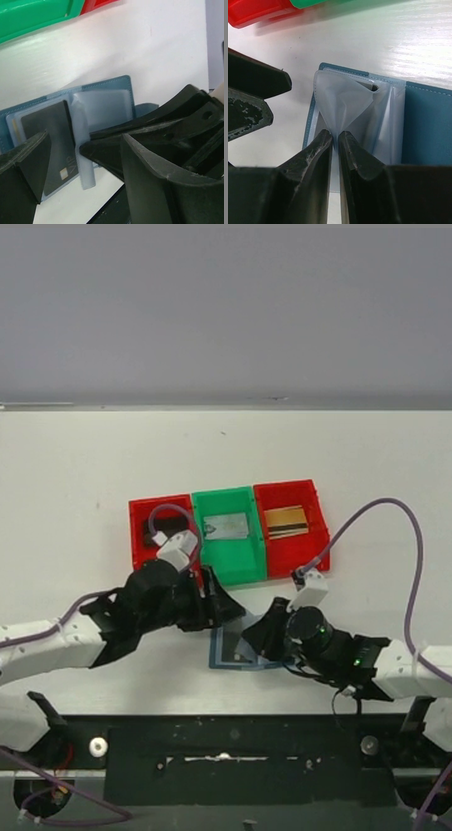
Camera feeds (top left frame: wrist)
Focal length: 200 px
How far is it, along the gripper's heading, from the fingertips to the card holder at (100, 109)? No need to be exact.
Around 2in.
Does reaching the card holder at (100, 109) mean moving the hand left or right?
Right.
